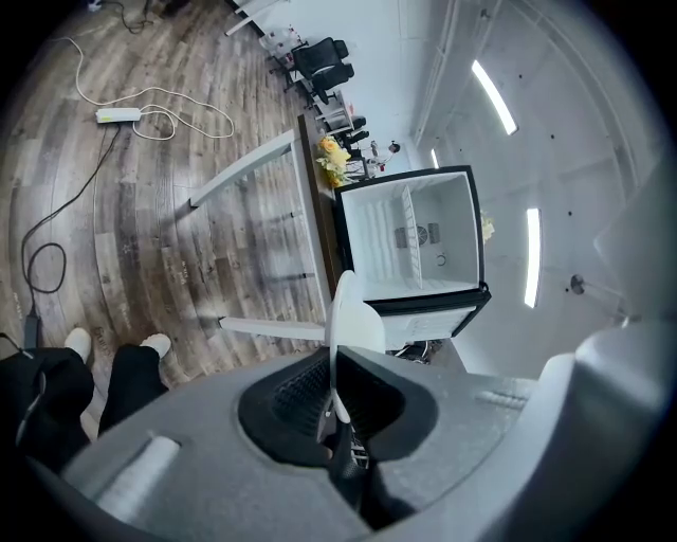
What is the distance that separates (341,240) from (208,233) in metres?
0.812

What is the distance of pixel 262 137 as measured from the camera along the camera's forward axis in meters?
1.258

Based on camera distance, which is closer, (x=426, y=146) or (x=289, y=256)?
(x=289, y=256)

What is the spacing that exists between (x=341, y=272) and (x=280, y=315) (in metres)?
1.036

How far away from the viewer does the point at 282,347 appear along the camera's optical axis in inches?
51.41

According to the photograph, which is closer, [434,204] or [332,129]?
[434,204]

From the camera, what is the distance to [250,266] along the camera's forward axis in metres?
1.080

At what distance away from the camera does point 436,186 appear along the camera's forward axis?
513 millimetres

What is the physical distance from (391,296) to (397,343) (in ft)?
1.087

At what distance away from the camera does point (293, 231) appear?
1.676 metres

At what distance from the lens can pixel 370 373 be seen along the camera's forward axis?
7.2cm

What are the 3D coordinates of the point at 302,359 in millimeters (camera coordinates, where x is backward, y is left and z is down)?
(-87, 21, 54)

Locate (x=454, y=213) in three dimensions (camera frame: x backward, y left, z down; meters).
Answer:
(-0.515, -0.453, -0.218)

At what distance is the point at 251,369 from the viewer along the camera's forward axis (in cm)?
7.1

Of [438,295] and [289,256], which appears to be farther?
[289,256]

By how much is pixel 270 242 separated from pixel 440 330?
53.27 inches

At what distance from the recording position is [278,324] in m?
0.659

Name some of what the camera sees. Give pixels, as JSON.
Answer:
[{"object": "plate", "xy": [346, 318]}]
